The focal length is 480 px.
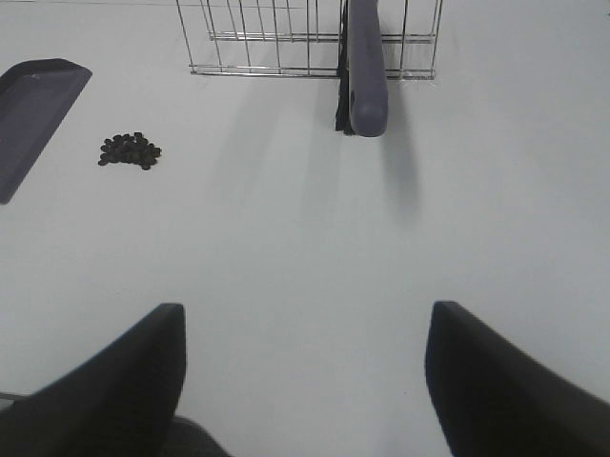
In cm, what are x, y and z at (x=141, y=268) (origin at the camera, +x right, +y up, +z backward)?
(-14.2, -4.9, -41.7)

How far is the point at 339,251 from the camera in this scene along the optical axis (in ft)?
1.367

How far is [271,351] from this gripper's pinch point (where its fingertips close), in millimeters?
254

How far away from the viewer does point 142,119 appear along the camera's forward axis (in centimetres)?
54.6

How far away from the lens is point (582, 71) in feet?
1.837

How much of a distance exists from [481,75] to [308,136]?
22.5 cm

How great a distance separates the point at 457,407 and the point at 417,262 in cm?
30.8

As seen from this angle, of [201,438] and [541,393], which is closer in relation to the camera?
[541,393]

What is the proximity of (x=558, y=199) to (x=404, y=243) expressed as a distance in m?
0.151

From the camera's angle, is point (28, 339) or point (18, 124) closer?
point (28, 339)

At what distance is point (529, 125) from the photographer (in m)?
0.507

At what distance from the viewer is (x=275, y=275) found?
0.404 meters

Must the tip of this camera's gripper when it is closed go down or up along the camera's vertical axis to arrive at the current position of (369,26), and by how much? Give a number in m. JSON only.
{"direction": "up", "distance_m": 0.184}

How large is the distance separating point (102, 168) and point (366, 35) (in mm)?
299

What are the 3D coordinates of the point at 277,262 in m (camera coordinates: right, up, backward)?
(-0.024, -0.044, -0.413)

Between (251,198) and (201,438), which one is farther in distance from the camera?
(251,198)

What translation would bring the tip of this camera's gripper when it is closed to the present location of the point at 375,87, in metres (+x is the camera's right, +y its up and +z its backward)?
(0.049, 0.120, -0.216)

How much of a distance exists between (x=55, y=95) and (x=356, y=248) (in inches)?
16.61

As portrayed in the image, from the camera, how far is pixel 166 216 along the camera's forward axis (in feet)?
1.483

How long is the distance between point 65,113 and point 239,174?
238 millimetres

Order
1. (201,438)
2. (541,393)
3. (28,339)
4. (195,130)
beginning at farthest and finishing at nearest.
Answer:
1. (195,130)
2. (28,339)
3. (201,438)
4. (541,393)

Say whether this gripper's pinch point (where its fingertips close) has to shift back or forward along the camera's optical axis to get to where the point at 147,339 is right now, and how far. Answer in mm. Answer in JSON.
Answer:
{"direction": "back", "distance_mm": 25}

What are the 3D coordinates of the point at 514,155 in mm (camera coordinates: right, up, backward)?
(209, 57, -480)

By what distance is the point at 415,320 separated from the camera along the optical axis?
1.220 feet

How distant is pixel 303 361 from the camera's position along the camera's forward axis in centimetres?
35.6

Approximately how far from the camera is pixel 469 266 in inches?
15.78

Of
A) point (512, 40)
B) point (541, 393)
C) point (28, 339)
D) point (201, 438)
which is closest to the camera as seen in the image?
point (541, 393)
